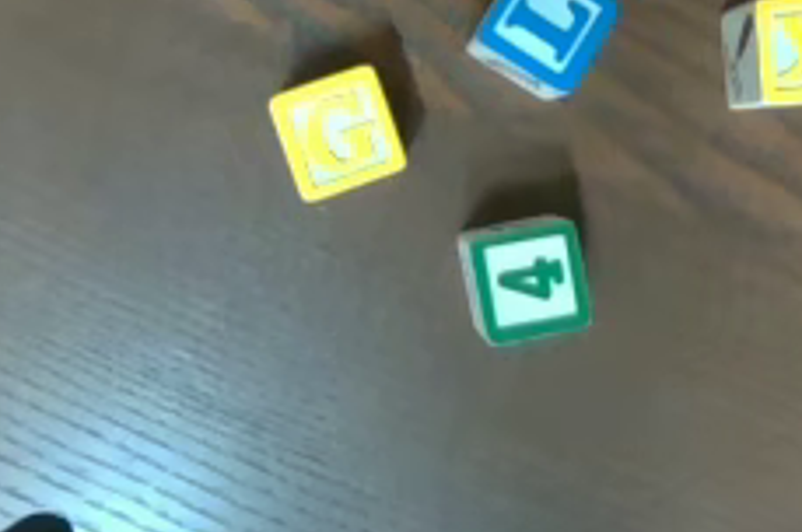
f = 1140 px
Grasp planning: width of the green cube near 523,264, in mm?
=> approx. 33 millimeters
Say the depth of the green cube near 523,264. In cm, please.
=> approx. 31.4 centimeters
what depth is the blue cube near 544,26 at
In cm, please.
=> approx. 31.4 centimeters
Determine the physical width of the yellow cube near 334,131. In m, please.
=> approx. 0.030 meters
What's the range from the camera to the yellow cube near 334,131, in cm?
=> approx. 30.8 centimeters
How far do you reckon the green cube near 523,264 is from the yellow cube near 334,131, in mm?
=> approx. 63 millimeters
